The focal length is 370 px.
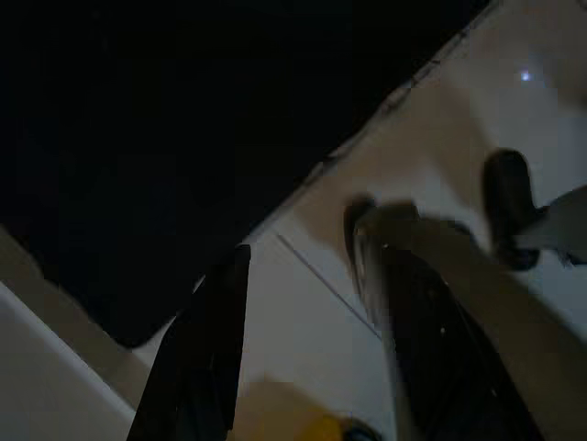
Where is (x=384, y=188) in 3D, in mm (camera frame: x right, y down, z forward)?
(132, -47, 534)

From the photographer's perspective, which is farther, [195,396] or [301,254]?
[301,254]

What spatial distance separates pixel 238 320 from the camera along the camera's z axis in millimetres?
87

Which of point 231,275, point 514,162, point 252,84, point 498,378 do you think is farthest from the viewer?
point 514,162

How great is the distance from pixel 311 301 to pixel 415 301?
549mm

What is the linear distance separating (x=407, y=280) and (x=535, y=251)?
0.605 meters

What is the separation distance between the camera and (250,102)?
0.339 m

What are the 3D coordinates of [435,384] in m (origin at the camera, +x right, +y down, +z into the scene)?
(0.030, 0.035, 0.078)

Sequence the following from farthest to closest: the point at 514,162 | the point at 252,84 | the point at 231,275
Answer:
the point at 514,162 > the point at 252,84 > the point at 231,275

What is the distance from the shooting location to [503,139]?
564 mm

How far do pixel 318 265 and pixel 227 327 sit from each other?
1.717 ft

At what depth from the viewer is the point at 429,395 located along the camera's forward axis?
0.260 ft

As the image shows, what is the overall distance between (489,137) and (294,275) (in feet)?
1.220

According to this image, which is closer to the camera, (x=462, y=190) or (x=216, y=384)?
(x=216, y=384)

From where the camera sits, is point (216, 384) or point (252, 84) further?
point (252, 84)

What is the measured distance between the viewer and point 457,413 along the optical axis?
7.2 centimetres

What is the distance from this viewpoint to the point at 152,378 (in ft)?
0.221

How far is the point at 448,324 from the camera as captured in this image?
0.076 m

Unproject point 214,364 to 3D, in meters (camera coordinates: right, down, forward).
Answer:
(-0.015, 0.028, 0.071)

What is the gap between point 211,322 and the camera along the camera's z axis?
0.253 feet

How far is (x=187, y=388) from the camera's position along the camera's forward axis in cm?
6.6

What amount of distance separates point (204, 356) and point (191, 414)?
1.0cm
